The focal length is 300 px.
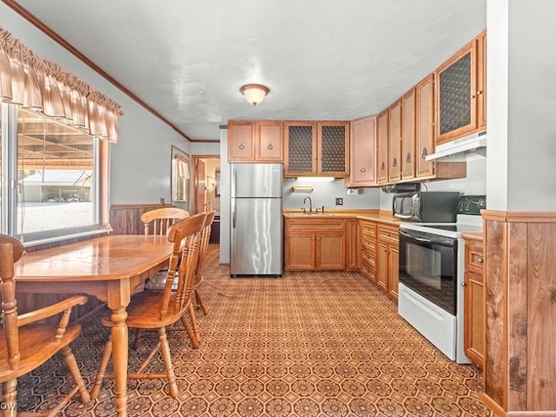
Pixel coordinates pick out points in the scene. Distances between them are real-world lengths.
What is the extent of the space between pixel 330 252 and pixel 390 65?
2.60 m

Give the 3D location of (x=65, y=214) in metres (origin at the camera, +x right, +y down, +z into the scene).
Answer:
(-1.81, 0.05, 2.50)

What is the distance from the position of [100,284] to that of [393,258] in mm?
2762

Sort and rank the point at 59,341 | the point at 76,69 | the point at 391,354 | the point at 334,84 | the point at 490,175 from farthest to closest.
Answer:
the point at 334,84
the point at 76,69
the point at 391,354
the point at 490,175
the point at 59,341

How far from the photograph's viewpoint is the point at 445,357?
2.07 m

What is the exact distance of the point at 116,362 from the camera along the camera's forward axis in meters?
1.38

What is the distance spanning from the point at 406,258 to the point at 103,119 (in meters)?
3.02

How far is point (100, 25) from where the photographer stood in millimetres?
2089

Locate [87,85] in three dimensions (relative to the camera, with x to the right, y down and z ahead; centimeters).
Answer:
(-159, -103, 245)

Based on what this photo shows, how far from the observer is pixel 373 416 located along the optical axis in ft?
4.95

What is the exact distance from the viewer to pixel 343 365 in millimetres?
1952

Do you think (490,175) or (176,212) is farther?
(176,212)

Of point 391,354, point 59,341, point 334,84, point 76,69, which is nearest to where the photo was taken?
point 59,341

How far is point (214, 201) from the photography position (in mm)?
8362

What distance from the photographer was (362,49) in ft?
7.88

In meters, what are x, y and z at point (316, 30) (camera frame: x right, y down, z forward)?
(0.28, -1.29, 2.14)

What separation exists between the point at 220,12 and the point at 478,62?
1902 millimetres

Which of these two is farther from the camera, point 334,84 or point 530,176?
point 334,84

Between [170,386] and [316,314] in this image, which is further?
[316,314]

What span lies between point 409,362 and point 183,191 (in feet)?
15.9

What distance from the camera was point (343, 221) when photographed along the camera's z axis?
14.4 ft

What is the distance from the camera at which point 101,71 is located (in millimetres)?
2797

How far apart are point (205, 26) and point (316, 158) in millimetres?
2731
